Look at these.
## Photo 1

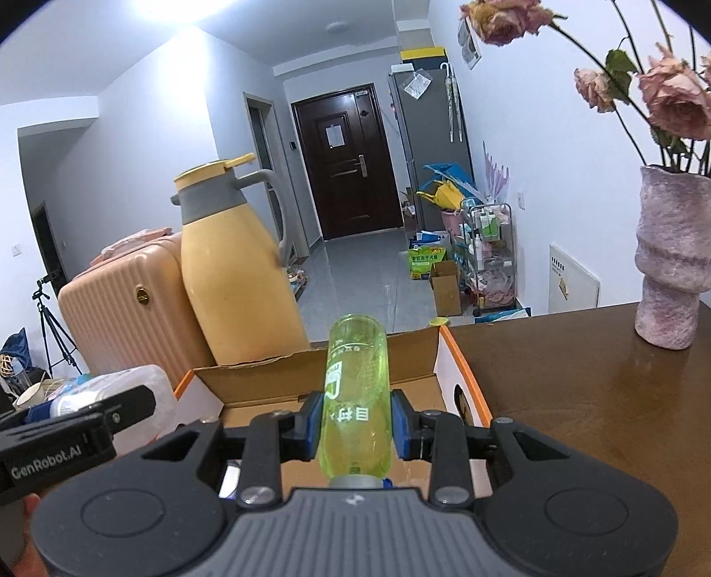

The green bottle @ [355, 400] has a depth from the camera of 0.13 m.
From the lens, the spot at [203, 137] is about 2.21 m away.
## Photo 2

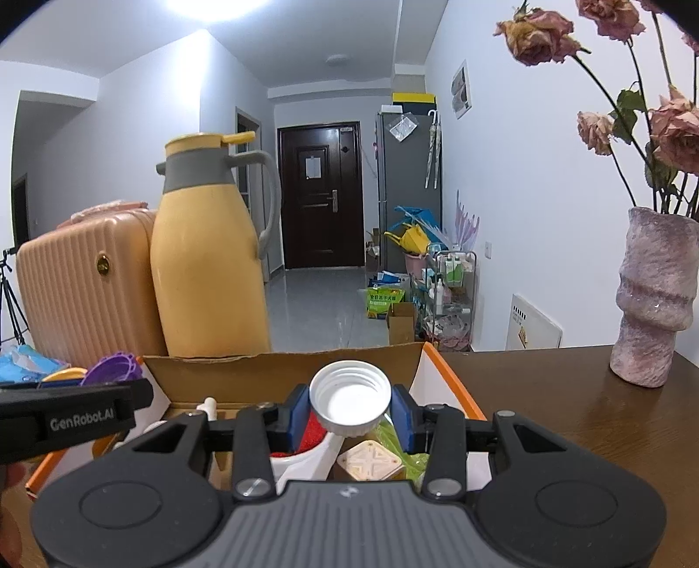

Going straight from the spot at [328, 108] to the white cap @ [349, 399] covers 4.74 m.
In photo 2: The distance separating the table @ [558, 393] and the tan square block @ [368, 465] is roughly 0.28 m.
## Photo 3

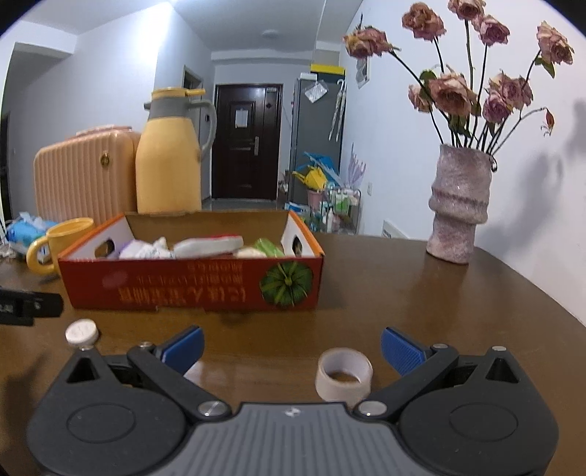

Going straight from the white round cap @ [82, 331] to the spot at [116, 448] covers 0.27 m.
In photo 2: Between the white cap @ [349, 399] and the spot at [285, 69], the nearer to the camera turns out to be the white cap @ [349, 399].
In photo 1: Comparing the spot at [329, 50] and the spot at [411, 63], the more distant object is the spot at [329, 50].
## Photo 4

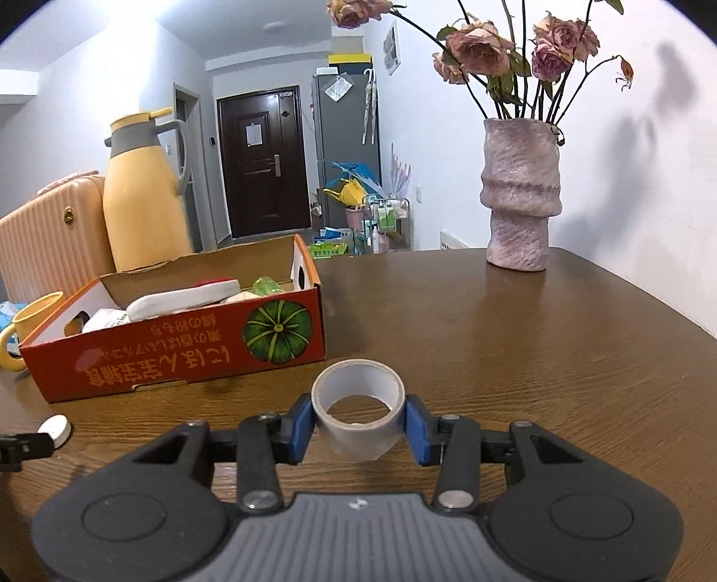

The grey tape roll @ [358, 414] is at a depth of 0.23 m.
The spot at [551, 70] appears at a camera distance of 0.28 m.
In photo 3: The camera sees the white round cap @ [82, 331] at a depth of 0.22 m.
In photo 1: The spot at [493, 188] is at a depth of 1.98 m.
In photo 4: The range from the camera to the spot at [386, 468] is 0.19 m.
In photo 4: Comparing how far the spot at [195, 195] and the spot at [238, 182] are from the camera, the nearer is the spot at [195, 195].
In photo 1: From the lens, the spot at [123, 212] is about 2.58 m away.
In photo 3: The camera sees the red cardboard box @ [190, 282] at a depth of 0.28 m.
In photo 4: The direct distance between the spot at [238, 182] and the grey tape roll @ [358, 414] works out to 4.71 m.
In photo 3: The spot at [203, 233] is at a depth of 0.49 m.
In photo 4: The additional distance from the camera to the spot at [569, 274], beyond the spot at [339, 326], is 0.12 m.
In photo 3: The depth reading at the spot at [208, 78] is 3.62 m.
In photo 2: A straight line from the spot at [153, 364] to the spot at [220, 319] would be 0.10 m long.
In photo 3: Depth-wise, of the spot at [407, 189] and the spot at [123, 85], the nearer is the spot at [407, 189].
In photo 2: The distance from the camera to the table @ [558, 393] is 0.34 m.
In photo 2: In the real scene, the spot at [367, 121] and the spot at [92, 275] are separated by 4.47 m, point to point.
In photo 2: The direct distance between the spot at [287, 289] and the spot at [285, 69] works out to 2.81 m.
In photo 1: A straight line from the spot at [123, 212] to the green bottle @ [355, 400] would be 3.56 m long.
